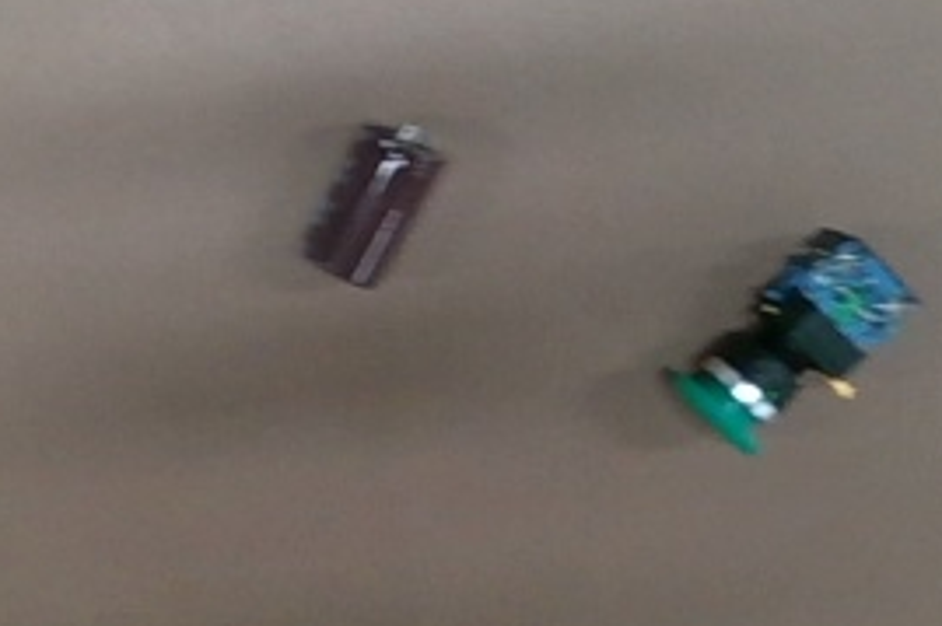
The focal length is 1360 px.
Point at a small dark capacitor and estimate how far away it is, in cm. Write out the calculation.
Location: (372, 204)
Endpoints: (333, 277), (413, 126)
Apparent size = √((413 - 333)² + (277 - 126)²) = 171 px
Real size ≈ 5.8 cm
Distance = focal length × real size / apparent size = 1360 × 5.8 / 171 = 46.1 cm
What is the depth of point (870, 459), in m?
0.489
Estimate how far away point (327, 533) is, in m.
0.506
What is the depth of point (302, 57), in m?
0.468
